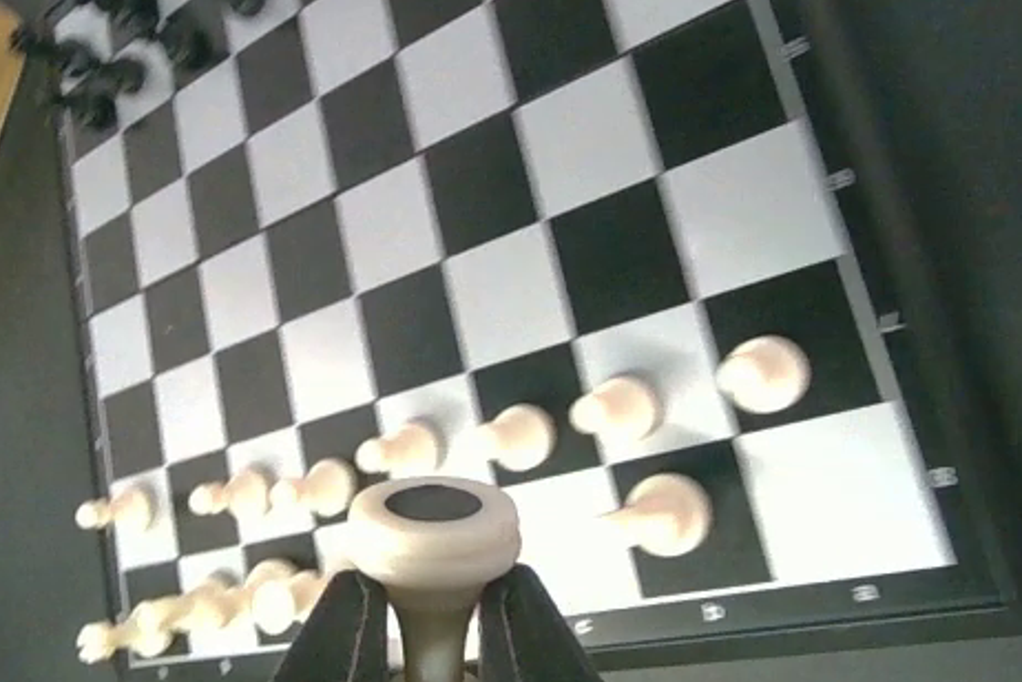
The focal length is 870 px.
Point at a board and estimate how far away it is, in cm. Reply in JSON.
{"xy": [556, 151], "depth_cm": 22.1}
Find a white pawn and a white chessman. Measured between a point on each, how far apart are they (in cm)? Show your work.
White pawn: at (762, 375), depth ≈ 18.0 cm
White chessman: at (664, 519), depth ≈ 17.9 cm
Difference in the image plane ≈ 3.6 cm
Depth difference = 18.0 - 17.9 = 0.1 cm
Distance = √(difference in the image plane² + depth difference²) = √(3.6² + 0.1²) = 3.6 cm
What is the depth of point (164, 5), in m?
0.318
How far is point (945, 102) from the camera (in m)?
0.185
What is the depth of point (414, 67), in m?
0.249
